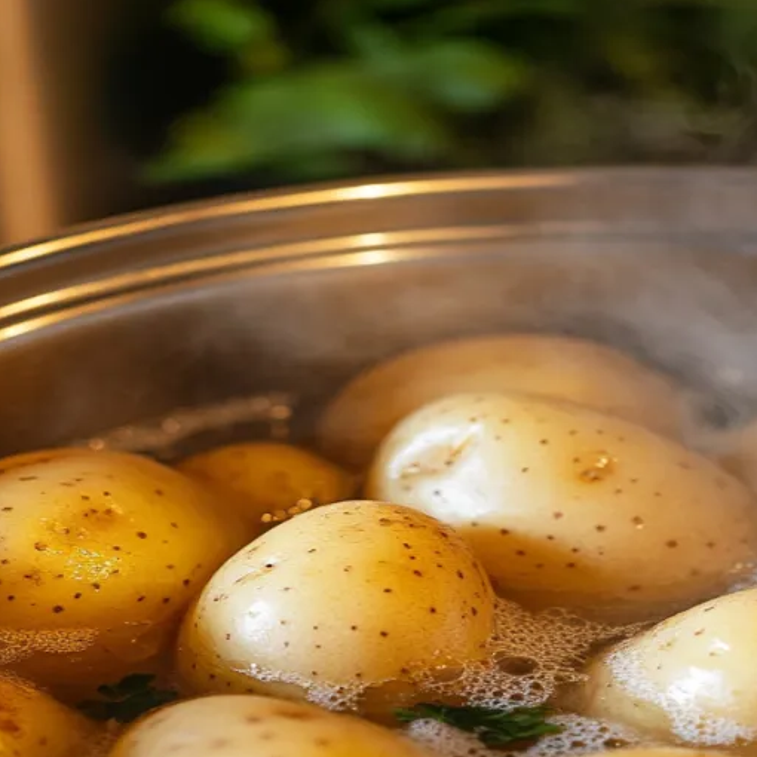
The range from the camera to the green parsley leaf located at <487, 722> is 46.2 cm.
